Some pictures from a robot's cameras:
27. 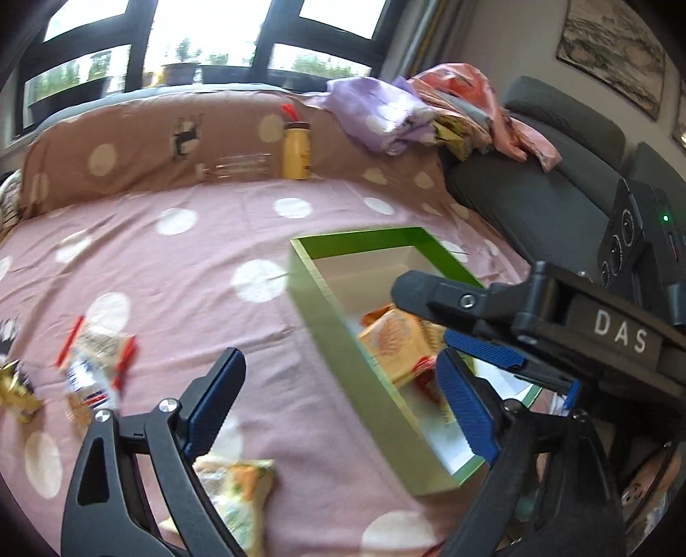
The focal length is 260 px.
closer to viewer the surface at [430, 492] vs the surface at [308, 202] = The surface at [430, 492].
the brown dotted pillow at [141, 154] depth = 381 mm.
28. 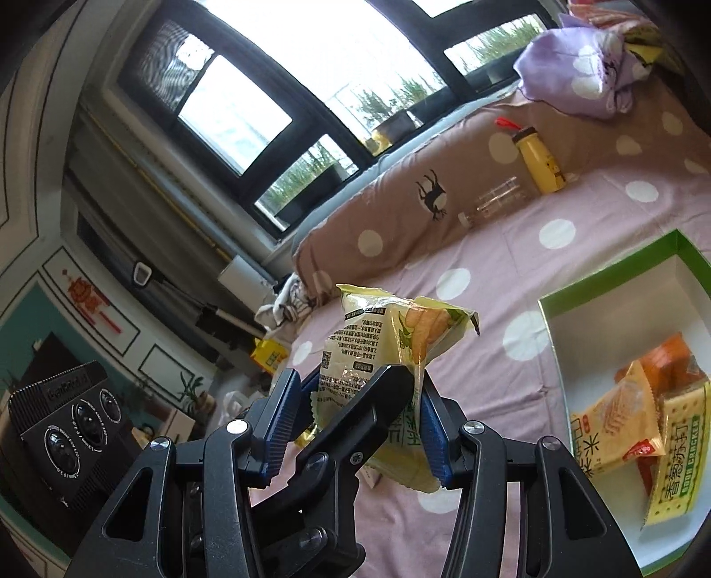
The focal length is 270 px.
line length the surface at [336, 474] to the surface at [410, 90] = 1383 mm.
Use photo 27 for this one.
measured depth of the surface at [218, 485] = 126 mm.
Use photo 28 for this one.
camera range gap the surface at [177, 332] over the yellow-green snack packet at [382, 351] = 2105 mm.
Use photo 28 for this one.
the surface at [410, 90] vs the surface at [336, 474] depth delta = 887 mm.
